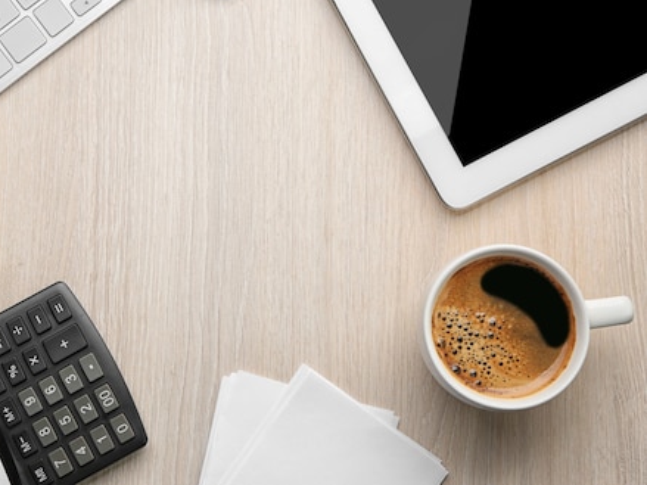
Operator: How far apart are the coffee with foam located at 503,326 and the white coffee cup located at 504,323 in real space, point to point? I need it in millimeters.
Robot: 2
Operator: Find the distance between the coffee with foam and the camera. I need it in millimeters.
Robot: 794
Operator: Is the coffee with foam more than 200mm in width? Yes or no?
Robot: no
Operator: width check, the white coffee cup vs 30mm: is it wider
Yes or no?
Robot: yes
